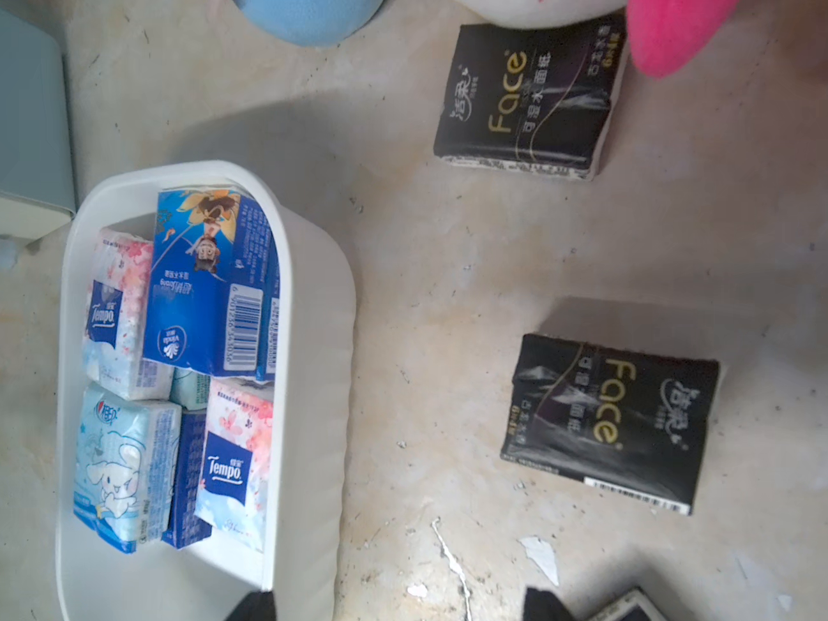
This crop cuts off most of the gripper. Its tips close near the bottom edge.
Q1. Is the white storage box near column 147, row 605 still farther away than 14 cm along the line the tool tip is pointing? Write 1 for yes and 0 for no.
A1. 0

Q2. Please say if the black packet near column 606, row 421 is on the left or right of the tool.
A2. Right.

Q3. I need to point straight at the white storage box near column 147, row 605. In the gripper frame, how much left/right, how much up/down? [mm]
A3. 140 mm left / 140 mm down.

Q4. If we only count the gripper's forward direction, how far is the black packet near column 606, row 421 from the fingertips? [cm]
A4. ~5.9 cm.

